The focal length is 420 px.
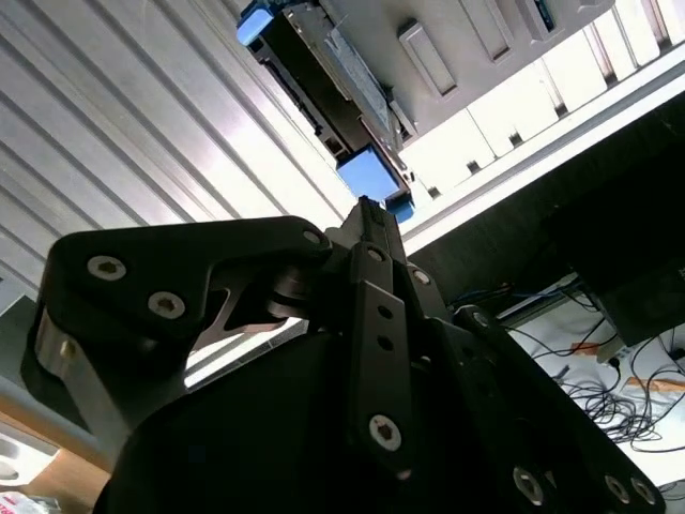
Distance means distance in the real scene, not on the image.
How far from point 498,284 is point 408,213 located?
1.241m

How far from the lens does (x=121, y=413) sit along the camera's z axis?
64mm

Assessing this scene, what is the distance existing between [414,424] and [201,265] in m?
0.051

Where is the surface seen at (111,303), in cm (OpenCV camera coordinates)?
(-3.8, 0.8, 6.9)

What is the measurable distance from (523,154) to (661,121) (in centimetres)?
101.6

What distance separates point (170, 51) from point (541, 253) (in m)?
1.203

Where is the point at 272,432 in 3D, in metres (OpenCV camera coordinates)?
(-0.011, 0.027, 0.064)

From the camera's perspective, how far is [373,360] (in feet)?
0.253

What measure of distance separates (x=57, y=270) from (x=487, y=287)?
1.393 m

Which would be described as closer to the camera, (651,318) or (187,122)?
(187,122)

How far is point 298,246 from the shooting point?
0.107 metres

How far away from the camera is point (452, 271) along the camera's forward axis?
1.329 m

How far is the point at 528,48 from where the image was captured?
302 millimetres

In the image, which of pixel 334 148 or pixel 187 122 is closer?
pixel 334 148

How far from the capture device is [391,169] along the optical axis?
20.3 centimetres

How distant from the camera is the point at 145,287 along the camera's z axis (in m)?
0.075

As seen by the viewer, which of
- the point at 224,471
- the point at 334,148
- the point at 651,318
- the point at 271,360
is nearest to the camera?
the point at 224,471

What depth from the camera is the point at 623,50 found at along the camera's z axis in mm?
308

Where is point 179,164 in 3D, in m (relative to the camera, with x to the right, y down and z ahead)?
(-0.142, -0.079, 0.369)

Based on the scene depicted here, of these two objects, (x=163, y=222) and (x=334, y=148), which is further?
(x=163, y=222)

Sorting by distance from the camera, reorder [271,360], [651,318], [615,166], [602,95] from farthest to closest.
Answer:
[615,166] → [651,318] → [602,95] → [271,360]

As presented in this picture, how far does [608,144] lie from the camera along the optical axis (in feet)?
3.634

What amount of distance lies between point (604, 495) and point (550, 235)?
1.248m
